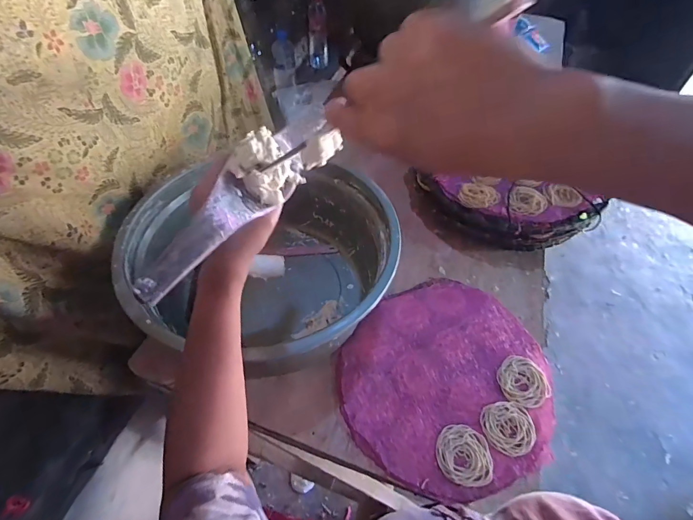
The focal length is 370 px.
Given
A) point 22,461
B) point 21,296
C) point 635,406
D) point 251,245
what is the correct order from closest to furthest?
point 251,245 → point 21,296 → point 22,461 → point 635,406

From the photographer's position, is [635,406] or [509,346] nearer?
[509,346]

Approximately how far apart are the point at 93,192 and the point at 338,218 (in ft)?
1.331

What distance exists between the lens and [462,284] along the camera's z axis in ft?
2.406

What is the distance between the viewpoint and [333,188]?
28.02 inches

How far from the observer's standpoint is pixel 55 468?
0.630m

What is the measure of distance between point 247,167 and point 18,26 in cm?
30.3

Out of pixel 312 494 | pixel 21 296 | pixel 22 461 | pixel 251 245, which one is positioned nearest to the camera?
pixel 251 245

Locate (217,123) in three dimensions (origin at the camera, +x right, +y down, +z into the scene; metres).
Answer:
(-0.273, -0.287, 0.786)

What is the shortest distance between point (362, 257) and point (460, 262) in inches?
8.22

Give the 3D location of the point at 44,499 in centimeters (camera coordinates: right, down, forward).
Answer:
(-50.1, 39.6, 61.8)

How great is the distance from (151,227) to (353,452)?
46.8 cm

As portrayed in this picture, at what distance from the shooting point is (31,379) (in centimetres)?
51.4

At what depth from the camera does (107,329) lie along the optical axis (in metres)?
0.646

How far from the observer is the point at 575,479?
1.382 metres

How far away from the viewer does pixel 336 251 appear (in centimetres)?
76.9

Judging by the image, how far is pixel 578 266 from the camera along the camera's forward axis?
201.1cm

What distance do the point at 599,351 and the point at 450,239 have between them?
1.297m

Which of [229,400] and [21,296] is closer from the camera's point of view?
[229,400]

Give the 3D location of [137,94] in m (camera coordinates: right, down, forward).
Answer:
(-0.319, -0.252, 0.569)

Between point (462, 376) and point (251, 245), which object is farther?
point (462, 376)

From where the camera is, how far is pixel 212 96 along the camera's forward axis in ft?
2.461

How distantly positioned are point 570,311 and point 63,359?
6.229ft
